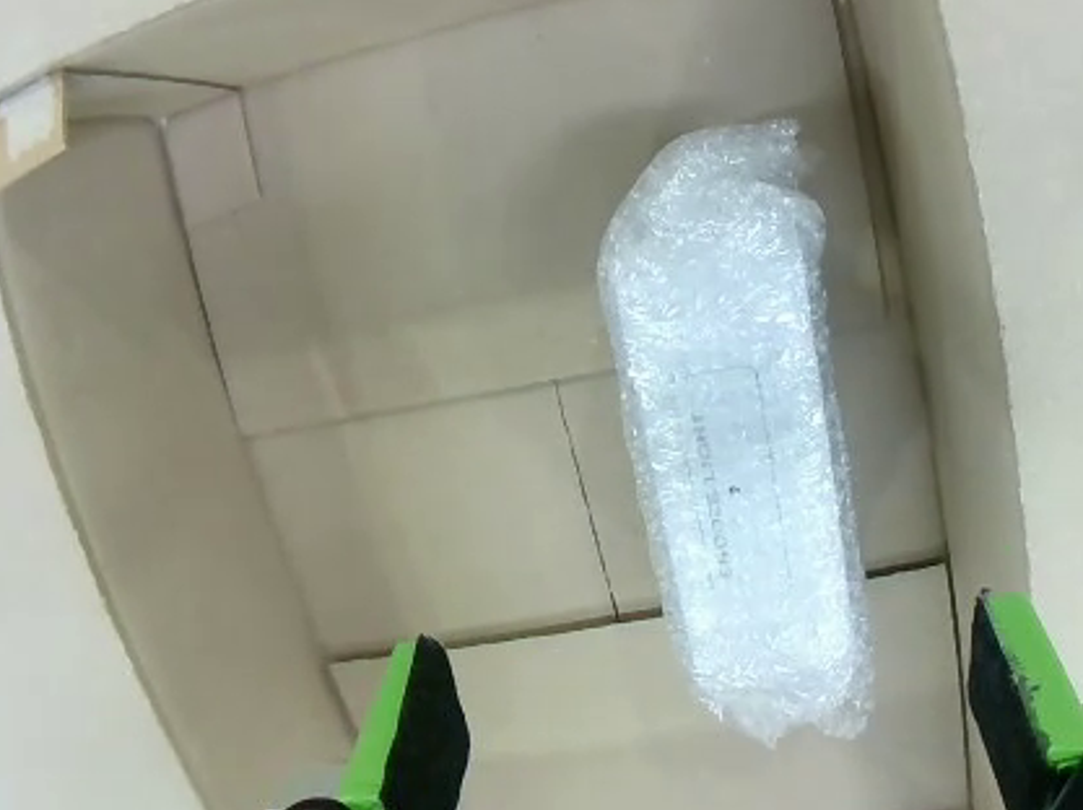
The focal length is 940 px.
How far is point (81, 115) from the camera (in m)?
0.255
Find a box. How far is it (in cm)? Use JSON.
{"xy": [232, 382], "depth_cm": 32.9}
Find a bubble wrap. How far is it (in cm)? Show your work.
Position in the image: (710, 266)
Edge pixels: (628, 448), (840, 425)
Apparent span = √((840 - 628)² + (448 - 425)²) = 213 px
Physical span ≈ 5.5 cm
Distance from the camera = focal length · physical span / apparent span = 940 · 5.5 / 213 = 24.3 cm
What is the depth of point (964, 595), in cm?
30.5
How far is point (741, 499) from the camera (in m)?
0.243
